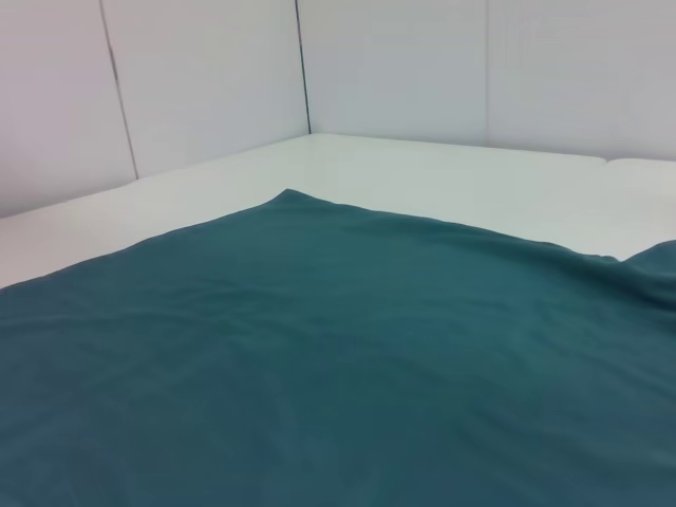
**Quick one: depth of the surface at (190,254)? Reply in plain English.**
The camera sees the surface at (190,254) at a depth of 68 cm.

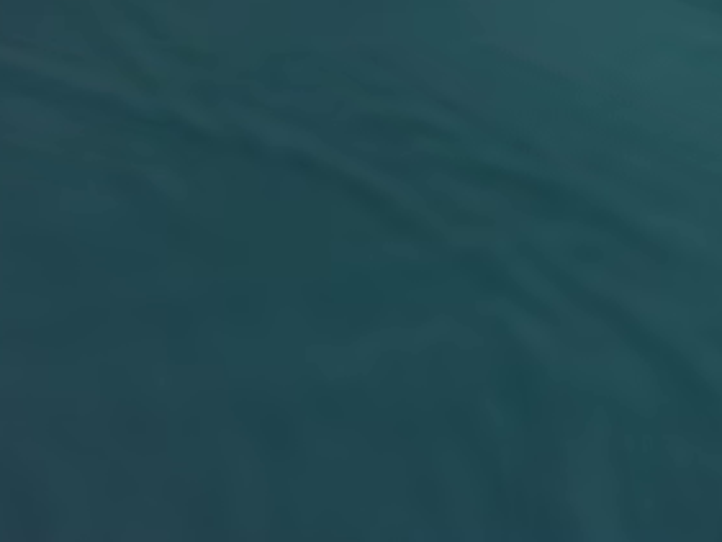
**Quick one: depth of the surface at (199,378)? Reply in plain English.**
The camera sees the surface at (199,378) at a depth of 37 cm.

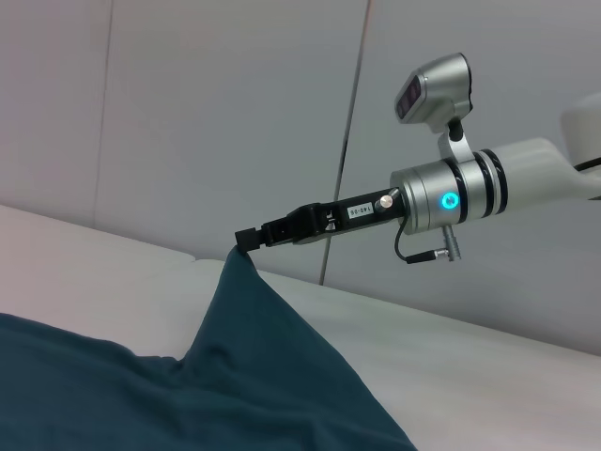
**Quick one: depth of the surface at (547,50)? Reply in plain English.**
The camera sees the surface at (547,50) at a depth of 69 cm.

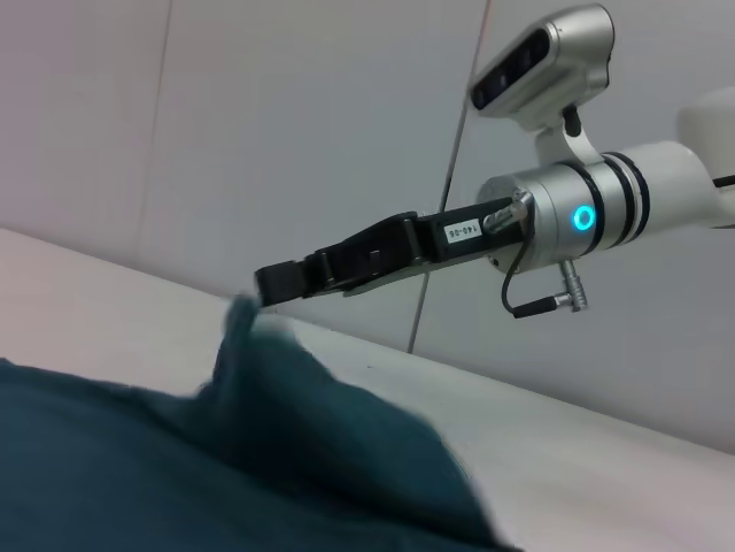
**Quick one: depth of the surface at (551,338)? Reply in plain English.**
The camera sees the surface at (551,338) at a depth of 76 cm.

